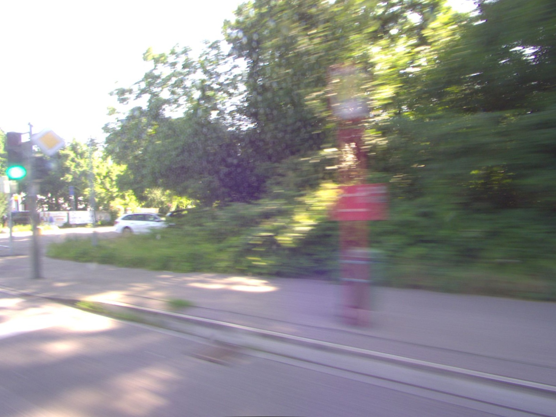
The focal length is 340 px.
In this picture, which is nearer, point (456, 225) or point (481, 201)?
point (456, 225)

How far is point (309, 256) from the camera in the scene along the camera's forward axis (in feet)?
26.7

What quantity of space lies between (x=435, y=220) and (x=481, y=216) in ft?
4.27

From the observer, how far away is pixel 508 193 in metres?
8.24

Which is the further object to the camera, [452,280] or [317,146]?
[317,146]

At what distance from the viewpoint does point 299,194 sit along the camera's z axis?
379 inches

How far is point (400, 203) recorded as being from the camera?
8462 mm

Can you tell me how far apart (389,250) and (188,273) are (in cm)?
477

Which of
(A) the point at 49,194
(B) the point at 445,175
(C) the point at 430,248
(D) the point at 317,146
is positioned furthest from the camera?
(A) the point at 49,194

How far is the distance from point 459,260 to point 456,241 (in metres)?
0.36

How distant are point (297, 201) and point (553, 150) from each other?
6647 millimetres

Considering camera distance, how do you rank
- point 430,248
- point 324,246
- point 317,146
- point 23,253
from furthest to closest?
point 23,253 → point 317,146 → point 324,246 → point 430,248

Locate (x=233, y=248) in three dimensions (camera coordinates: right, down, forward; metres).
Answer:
(-1.17, 1.02, 8.94)

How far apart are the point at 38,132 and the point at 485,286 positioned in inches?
405

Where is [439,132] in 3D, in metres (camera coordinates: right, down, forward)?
(2.92, -1.31, 6.34)

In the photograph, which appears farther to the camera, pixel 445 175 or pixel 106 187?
pixel 106 187

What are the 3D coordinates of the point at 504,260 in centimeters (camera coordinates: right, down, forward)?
(422, 93, 656)

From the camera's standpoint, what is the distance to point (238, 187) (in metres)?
21.4

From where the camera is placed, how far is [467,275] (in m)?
6.08

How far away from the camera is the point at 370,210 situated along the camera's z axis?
13.6ft

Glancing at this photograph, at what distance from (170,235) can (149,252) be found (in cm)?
95

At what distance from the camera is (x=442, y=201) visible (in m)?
6.93

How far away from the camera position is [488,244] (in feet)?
21.6
